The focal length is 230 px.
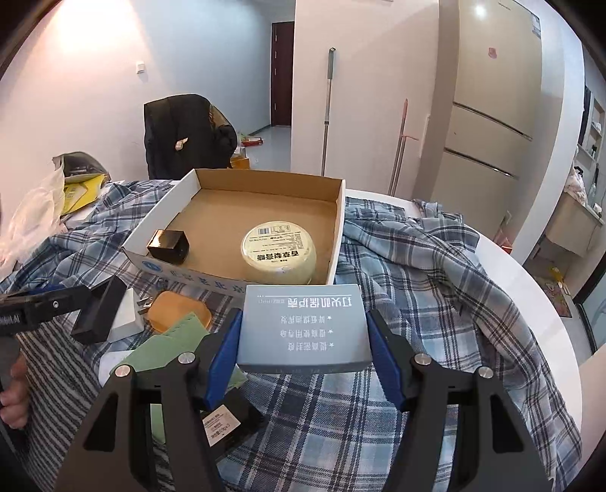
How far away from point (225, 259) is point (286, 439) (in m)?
0.20

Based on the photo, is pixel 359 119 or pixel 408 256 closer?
pixel 408 256

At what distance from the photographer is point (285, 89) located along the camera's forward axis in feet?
11.21

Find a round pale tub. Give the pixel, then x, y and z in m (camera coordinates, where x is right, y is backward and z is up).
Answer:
[278, 250], at (-0.020, -0.203, 0.002)

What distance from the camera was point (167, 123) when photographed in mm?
1103

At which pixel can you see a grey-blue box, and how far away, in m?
(303, 327), 0.105 m

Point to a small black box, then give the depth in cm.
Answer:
[168,246], 22.7 cm

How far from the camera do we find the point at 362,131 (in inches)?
54.15

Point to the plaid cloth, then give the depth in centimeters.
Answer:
(436, 303), 21.7 centimeters

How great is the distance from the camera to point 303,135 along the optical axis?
4.939 feet

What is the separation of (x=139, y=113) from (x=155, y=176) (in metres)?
0.73

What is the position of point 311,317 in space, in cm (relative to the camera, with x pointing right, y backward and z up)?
(0.4, -10.9, -3.1)

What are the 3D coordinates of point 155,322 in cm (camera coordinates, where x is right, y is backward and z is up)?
(-13.2, -17.3, -6.3)

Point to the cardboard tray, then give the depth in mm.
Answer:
(337, 235), 226 mm

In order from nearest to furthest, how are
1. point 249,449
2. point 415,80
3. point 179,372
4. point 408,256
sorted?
point 179,372 < point 249,449 < point 408,256 < point 415,80

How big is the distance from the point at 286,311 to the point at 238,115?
352.4cm

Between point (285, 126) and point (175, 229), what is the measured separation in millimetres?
4278

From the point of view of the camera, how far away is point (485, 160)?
32.76 inches

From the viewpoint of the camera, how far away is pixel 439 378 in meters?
0.06

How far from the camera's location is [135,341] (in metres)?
0.17

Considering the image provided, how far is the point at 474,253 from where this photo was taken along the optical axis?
0.843ft

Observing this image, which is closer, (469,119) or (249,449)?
(249,449)
